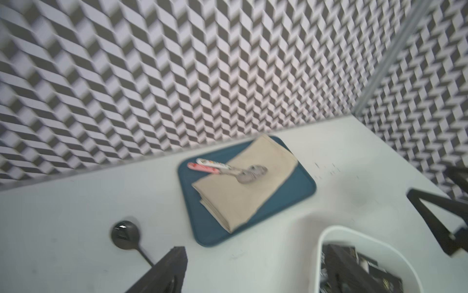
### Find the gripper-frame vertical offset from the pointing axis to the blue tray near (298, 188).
0.167 metres down

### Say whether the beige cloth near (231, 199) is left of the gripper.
yes

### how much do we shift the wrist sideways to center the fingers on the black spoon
0.220 metres left

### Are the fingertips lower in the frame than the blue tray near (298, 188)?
yes

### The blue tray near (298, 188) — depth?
0.405 metres

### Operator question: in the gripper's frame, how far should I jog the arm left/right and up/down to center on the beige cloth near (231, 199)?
0.027 metres left; 0.152 metres down

